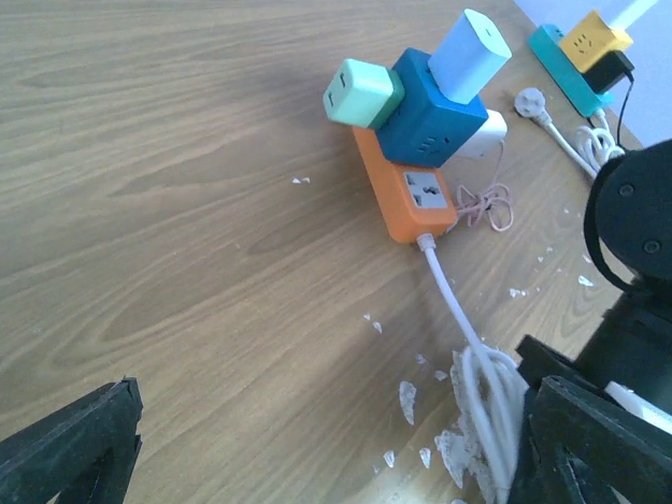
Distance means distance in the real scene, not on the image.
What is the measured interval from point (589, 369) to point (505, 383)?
0.069 m

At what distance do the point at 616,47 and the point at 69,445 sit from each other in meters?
0.743

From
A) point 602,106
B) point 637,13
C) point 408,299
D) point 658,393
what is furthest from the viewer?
point 602,106

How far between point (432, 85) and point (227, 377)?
23.1cm

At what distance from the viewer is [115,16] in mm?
313

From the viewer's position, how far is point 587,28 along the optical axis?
0.595 m

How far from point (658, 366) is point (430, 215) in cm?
16.8

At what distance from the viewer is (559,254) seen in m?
0.439

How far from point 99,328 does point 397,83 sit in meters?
0.243

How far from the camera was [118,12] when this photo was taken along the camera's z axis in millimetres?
316

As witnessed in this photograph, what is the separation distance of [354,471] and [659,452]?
0.209 m

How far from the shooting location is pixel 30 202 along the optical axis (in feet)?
0.746

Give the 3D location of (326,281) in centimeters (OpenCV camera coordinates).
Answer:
(-0.7, 2.0, 29.2)

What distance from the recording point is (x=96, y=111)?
27.1cm

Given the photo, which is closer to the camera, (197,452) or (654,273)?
(654,273)

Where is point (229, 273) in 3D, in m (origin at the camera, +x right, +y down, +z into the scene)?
(-0.066, 0.013, 0.262)

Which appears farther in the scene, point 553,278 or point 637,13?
point 637,13

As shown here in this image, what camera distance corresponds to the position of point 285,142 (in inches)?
13.14

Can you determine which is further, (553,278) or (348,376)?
(553,278)

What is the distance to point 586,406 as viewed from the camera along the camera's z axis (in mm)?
76

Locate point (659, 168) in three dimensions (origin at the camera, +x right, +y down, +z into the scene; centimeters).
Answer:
(12.9, -3.4, 16.8)

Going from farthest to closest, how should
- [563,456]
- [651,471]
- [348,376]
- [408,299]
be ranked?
[408,299]
[348,376]
[563,456]
[651,471]

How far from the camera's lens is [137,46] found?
309mm
